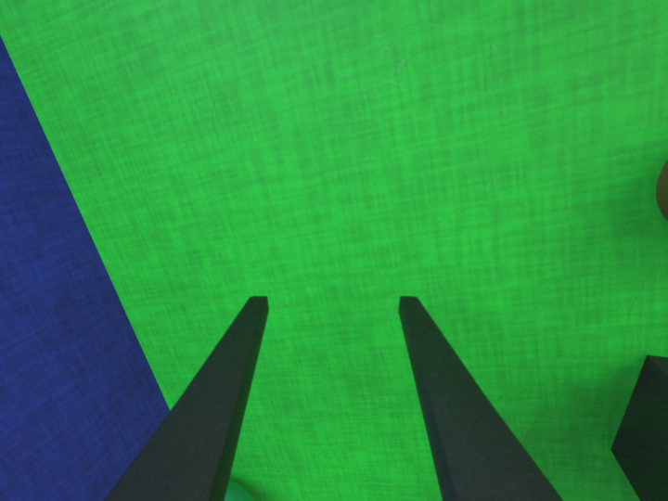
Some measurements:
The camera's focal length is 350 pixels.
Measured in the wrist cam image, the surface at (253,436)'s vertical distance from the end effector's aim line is 12.4 cm down.
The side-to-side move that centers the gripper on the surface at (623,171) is 10.4 cm right.
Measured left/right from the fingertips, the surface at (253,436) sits 4.9 cm left.
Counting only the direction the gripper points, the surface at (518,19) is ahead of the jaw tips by 3.7 cm.
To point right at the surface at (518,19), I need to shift 6.2 cm right and 9.1 cm up.
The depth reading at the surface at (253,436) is 21.5 cm.
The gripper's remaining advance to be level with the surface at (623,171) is 1.9 cm.
